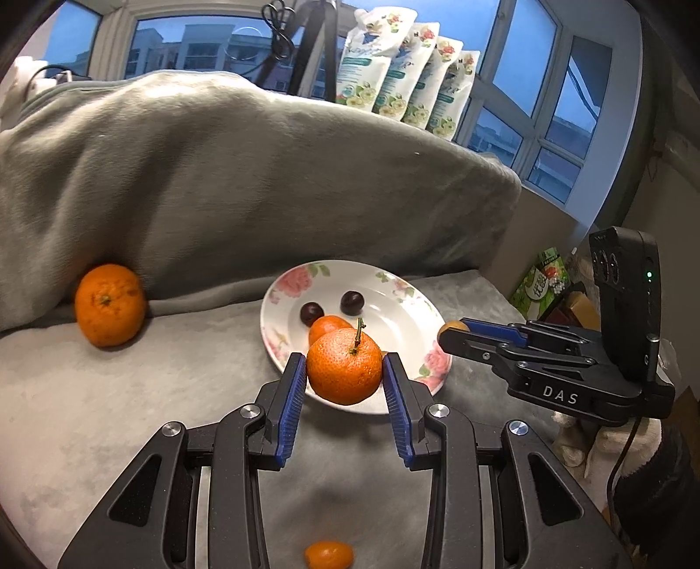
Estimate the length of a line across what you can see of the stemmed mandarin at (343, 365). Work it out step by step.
Real size ≈ 3.4 cm
Edge pixels: (331, 402), (356, 332)
Size in the image = √((356 - 331)² + (402 - 332)²) = 74 px
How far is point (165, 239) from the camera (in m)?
0.189
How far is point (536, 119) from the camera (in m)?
1.226
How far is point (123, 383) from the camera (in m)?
0.150
